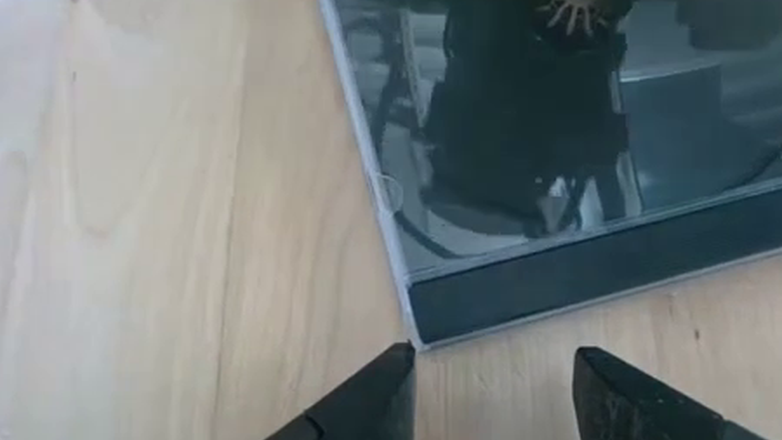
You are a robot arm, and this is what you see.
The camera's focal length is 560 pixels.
[INFO] left-right and up-down from the gripper axis to the case (m; use signs: + is left and down): [-0.03, -0.04]
[INFO] approach-axis distance from the fingertips to the case (m): 0.04
